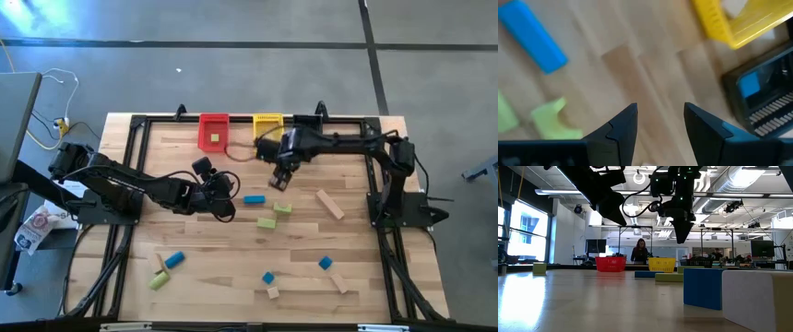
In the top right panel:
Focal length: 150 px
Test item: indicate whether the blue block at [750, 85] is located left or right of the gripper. right
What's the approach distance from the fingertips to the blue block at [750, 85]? 13.4cm
